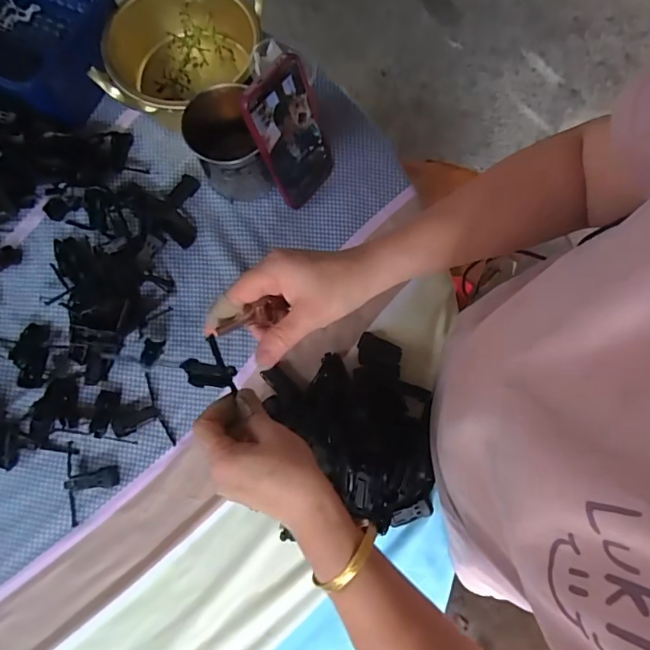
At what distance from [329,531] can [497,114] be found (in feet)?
5.25

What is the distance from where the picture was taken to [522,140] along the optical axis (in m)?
1.53

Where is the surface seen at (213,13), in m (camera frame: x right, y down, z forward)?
(-0.139, -0.391, 0.604)

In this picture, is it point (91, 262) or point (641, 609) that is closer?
point (641, 609)

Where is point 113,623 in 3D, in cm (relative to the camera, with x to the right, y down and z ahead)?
(-20.4, 28.9, 47.5)

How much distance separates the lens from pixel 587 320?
0.22 m

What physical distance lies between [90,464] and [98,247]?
0.24 m

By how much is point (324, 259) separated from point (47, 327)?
377mm

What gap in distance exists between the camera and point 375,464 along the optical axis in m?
0.45

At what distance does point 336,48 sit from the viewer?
4.992ft

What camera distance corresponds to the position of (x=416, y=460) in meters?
0.47

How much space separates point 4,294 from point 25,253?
52mm

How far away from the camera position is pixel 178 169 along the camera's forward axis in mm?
586

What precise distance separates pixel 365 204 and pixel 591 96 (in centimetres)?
141.7

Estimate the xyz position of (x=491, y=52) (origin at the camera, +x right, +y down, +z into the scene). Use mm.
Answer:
(563, -918, 1579)

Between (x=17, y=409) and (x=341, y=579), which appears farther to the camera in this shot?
(x=17, y=409)

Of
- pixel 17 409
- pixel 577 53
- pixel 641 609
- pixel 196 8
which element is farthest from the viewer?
pixel 577 53

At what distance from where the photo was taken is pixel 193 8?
1.963ft

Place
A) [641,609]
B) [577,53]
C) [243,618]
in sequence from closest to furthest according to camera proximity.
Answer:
[641,609] < [243,618] < [577,53]

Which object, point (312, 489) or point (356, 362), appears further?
point (356, 362)

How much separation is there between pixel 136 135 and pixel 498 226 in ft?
1.52

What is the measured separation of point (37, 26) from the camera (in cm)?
65.2

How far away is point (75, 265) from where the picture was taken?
54.0 centimetres
